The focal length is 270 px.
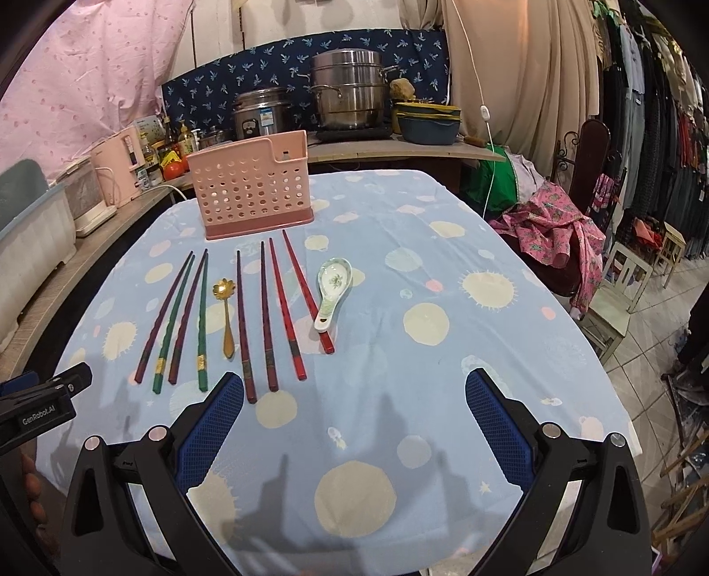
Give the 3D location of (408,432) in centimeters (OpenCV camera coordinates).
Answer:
(3.7, 9.5, 17.5)

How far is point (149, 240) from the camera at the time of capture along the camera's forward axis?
1.415 feet

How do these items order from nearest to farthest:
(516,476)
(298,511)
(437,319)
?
(516,476), (298,511), (437,319)

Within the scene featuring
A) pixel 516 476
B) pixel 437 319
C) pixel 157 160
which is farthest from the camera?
pixel 157 160

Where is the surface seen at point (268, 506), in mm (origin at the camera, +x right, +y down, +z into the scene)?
(-57, 137, 135)

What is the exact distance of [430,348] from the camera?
23.0cm

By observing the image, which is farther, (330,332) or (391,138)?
(391,138)

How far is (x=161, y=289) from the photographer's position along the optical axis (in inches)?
12.35

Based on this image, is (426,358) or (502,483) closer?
(502,483)

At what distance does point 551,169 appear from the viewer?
3.193 feet

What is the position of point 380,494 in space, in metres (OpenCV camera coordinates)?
(0.015, 0.126, 0.143)

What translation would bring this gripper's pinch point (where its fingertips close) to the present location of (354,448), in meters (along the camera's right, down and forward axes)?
(-0.002, 0.067, 0.039)

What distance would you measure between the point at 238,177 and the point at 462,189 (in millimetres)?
874

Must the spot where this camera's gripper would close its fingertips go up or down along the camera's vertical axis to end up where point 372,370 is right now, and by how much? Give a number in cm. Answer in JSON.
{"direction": "down", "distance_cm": 2.2}

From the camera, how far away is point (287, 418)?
0.186m

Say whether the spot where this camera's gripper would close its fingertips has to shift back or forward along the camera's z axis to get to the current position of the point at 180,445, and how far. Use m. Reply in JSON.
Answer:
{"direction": "back", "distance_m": 0.069}

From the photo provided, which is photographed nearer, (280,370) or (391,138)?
(280,370)

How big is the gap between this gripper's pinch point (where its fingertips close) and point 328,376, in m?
0.092

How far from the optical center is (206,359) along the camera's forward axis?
22.7cm

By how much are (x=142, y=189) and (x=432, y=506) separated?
3.741 feet

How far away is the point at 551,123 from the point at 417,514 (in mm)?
1470

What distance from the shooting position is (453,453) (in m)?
0.159

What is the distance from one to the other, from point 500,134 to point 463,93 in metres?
0.290

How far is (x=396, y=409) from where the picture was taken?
0.621ft

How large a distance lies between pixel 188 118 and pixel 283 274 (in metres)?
1.387

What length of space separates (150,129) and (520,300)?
156.6 centimetres

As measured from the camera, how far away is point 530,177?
874 mm
